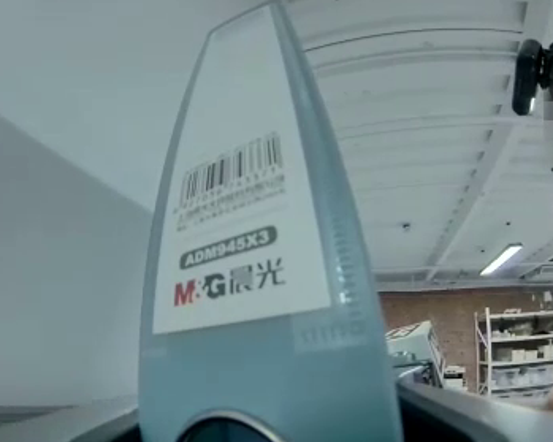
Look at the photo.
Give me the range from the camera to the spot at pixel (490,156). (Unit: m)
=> It's roughly 1.553 meters from the lens.
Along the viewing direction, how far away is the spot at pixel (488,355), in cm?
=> 297.2 centimeters.
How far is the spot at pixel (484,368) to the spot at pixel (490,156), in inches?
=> ~167.7 inches
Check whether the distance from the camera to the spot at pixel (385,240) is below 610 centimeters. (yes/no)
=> Yes
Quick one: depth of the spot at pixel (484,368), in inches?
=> The depth is 119.6 inches.
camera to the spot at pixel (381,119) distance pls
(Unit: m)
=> 1.681 meters, roughly.
